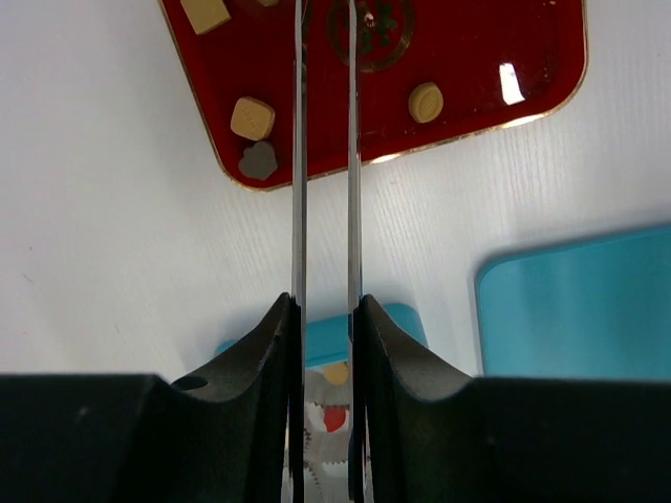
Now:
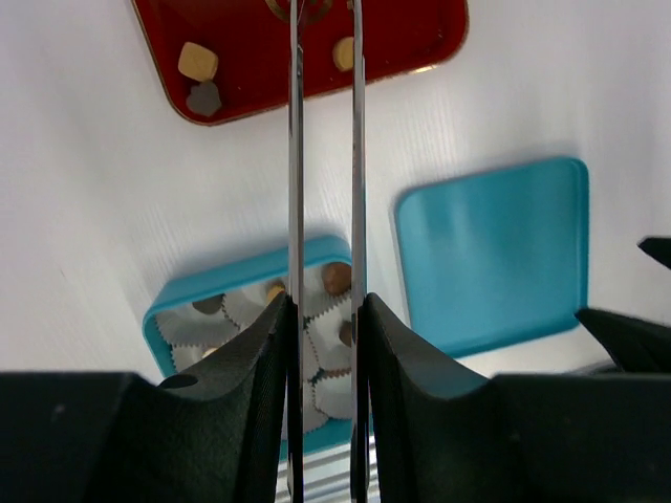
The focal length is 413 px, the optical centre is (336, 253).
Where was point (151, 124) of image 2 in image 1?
[203, 185]
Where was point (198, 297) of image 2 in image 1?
hidden
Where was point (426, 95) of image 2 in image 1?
[523, 148]
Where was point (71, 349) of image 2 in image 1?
hidden
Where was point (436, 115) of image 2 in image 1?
[535, 172]
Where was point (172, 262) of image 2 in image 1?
[226, 324]
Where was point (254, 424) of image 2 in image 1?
on the gripper
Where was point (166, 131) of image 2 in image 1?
[219, 192]
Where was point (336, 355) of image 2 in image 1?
hidden
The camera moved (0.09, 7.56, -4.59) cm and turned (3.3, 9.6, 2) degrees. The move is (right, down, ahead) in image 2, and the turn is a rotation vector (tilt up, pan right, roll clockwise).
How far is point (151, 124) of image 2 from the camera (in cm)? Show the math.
Match in image 1: (203, 185)
Lens distortion: small
Corrected for the turn = (203, 185) rotated by (-3.3, -9.6, -2) degrees = (121, 211)
Parallax in y = 211 − 124 = 87 px
Pixels from centre = 211 − 253 = -42 px
Depth = (focal length × move down − pixels from centre × move ahead) ÷ parallax = (413 × 7.56 − (-42) × (-4.59)) ÷ 87 = (3122.28 − 192.78) ÷ 87 = 2929.5 ÷ 87 = 33.7 cm
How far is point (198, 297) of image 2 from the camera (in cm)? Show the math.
Match in image 1: hidden, so can't triangulate
Depth ≈ 32.4 cm
